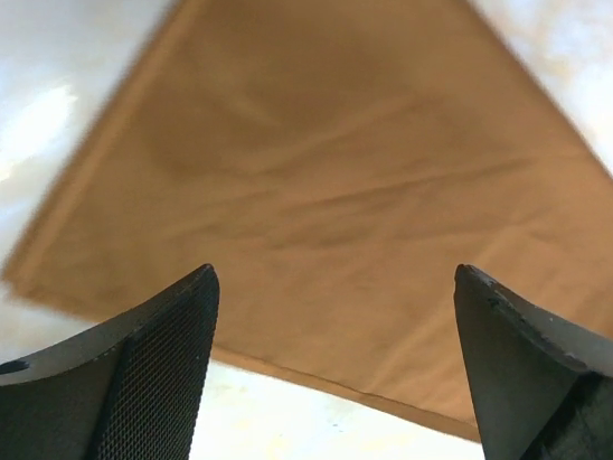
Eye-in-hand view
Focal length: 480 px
Less than 6cm between the lens and the spot at (512, 321)?
no
How far into the scene is the spot at (449, 354), counting from the camera? In cm, please. Reply in plain English.
37.1cm or so.
what's the gap in depth from the spot at (582, 433) to the spot at (219, 270)
In cm, please. Reply in plain English.
Just about 19.5cm.
